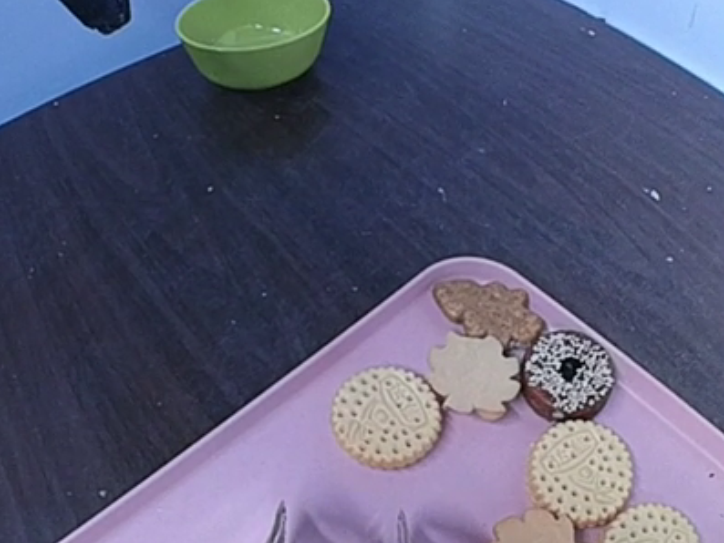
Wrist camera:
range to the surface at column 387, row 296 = 31.9 centimeters.
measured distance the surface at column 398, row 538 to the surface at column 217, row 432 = 8.9 centimeters.
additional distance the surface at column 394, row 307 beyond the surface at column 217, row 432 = 4.8 centimeters.
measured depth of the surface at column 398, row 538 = 23.5 centimeters.
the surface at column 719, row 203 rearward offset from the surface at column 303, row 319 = 5.7 centimeters.
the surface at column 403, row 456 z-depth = 24.9 centimeters.
